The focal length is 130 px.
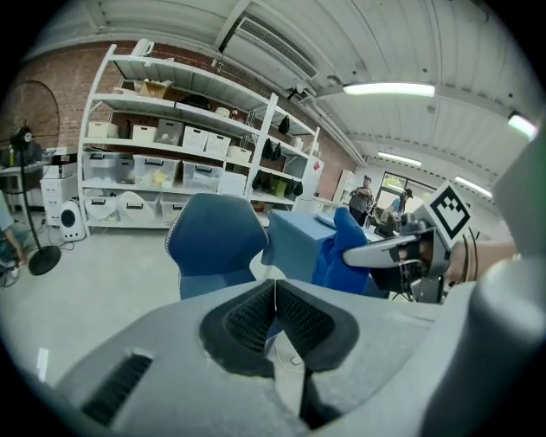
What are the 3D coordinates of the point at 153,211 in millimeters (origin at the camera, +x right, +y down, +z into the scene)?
(-1280, -70, 1122)

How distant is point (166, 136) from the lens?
0.975 meters

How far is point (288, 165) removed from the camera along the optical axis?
269.9 cm

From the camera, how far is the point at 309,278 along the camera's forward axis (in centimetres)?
49.8

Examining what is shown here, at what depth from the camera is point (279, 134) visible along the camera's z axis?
2348mm

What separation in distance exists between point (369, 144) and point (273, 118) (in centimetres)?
383.9

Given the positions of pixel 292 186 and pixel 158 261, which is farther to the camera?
pixel 292 186

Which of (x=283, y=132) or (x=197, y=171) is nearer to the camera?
(x=197, y=171)

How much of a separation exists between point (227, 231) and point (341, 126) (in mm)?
4612

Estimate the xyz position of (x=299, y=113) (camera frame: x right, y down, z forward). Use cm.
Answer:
(61.2, -240.8, 249.5)

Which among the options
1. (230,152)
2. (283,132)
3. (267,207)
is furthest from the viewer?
(267,207)

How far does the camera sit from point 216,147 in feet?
4.347

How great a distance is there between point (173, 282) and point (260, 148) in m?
1.774

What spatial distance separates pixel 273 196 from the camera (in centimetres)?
234.4

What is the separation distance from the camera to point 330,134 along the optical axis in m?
3.314

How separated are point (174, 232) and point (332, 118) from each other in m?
4.418

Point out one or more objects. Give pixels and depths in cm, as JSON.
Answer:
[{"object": "cloth", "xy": [340, 275], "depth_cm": 16.6}, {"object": "chair", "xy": [213, 243], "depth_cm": 56.6}]

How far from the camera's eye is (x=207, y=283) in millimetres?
551
